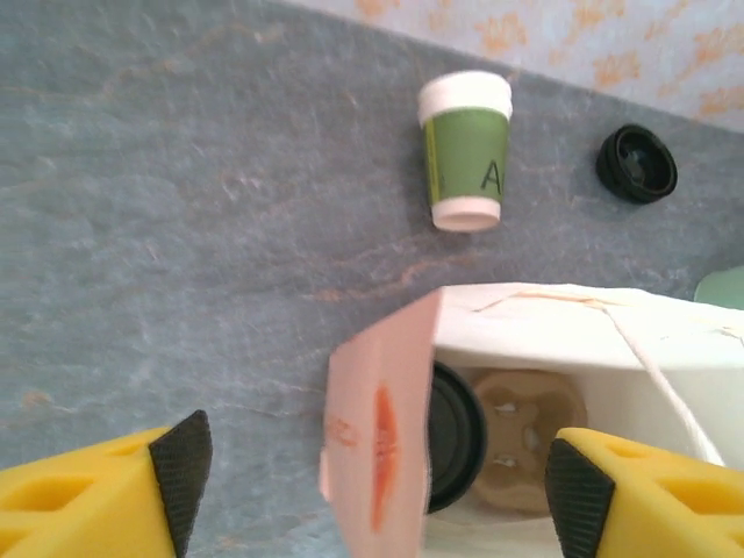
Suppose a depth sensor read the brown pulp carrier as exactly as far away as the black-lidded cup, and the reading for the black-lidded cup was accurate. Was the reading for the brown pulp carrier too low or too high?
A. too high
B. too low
B
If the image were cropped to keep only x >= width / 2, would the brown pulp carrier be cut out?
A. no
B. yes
A
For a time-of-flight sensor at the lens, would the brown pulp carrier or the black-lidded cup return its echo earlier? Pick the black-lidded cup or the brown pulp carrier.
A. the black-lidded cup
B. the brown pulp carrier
A
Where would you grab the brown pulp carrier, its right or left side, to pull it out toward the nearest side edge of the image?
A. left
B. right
B
